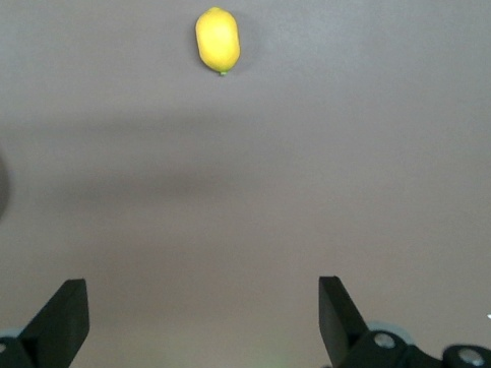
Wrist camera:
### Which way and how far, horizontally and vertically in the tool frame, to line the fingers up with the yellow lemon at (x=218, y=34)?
0.2 cm left; 15.9 cm up

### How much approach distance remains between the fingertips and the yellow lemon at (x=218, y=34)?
39.1 cm

